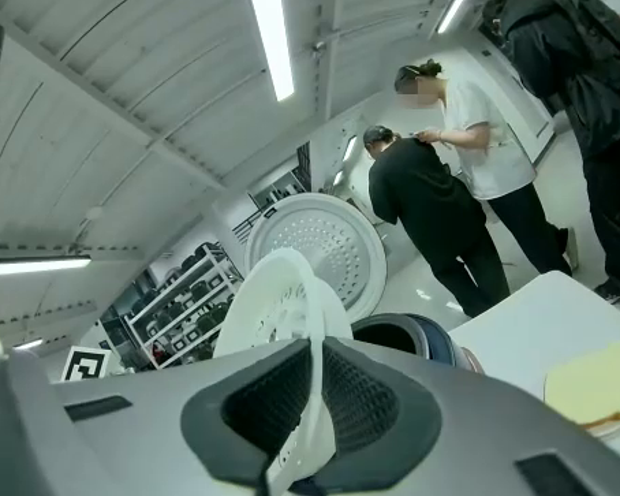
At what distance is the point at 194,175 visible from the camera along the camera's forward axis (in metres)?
2.321

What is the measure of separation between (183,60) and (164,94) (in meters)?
0.340

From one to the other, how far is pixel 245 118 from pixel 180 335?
3.233m

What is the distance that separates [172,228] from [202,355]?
2.066 m

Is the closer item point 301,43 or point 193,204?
point 301,43

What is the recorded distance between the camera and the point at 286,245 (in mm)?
397

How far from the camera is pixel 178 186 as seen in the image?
2517 millimetres

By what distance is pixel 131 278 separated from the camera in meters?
3.242

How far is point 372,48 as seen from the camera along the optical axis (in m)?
2.063

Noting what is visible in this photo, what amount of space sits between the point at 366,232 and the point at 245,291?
8.61 inches

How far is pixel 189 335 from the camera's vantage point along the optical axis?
279.1cm

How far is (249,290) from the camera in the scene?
8.64 inches

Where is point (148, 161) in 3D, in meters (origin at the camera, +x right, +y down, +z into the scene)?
(-1.753, -0.899, 1.796)

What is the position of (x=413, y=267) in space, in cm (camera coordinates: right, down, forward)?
(151.2, 29.5, 283.9)

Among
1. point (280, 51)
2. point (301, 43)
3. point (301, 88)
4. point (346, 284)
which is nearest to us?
point (346, 284)

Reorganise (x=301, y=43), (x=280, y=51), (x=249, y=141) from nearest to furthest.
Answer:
(x=280, y=51), (x=301, y=43), (x=249, y=141)

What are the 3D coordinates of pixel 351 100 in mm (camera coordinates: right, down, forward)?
(716, -2567, 3061)

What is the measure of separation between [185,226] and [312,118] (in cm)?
275.2

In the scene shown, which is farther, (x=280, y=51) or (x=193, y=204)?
(x=193, y=204)

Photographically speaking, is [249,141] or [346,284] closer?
[346,284]

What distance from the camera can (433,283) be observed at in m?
2.095

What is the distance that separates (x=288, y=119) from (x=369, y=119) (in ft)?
6.360

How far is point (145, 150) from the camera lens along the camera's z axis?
1608 millimetres
